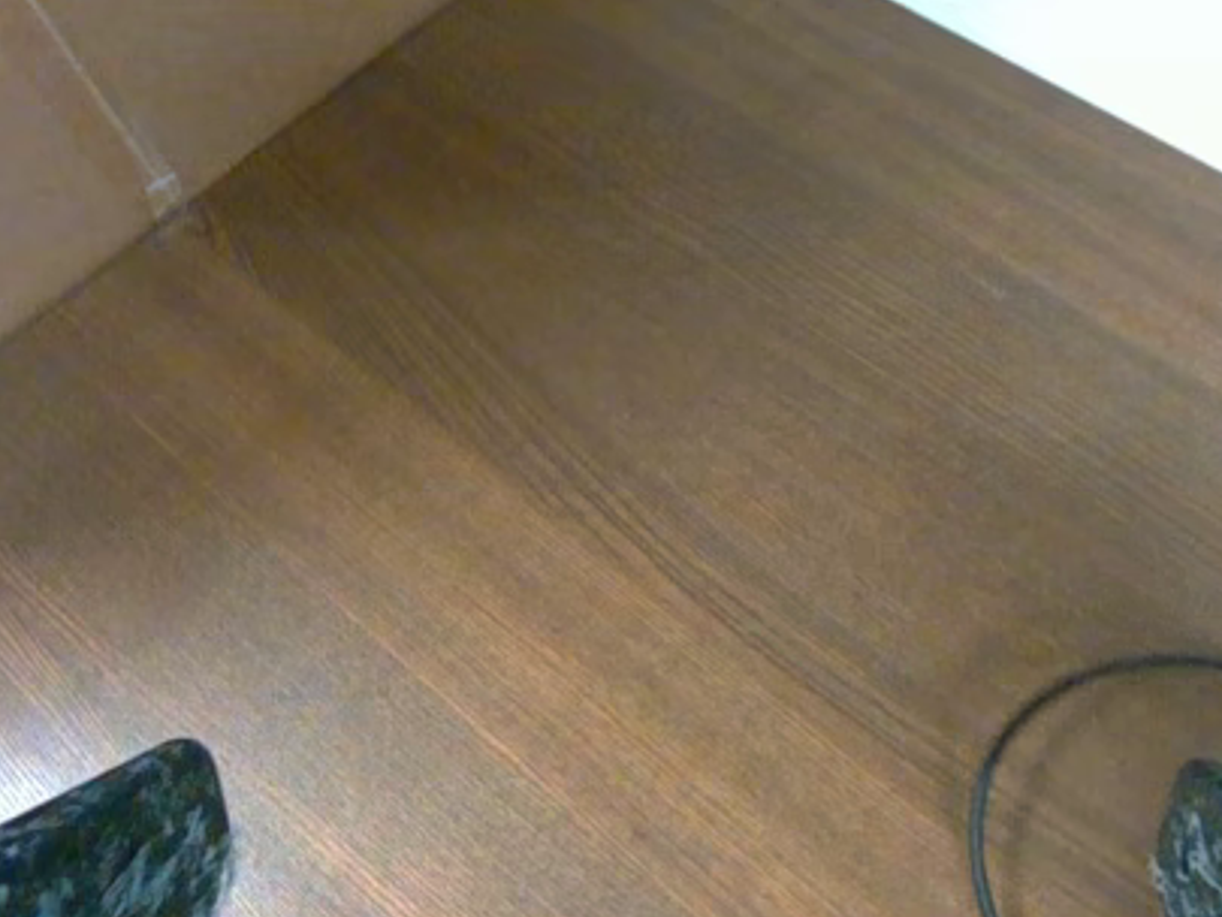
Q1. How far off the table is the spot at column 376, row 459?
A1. ~0.0 cm

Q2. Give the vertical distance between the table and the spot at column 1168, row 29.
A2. ~7.1 cm

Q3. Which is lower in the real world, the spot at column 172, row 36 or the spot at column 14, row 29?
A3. The spot at column 172, row 36

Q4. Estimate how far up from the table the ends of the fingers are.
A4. ~35.3 cm

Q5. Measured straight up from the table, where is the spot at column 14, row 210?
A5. ~6.0 cm

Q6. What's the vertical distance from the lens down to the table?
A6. ~45.3 cm

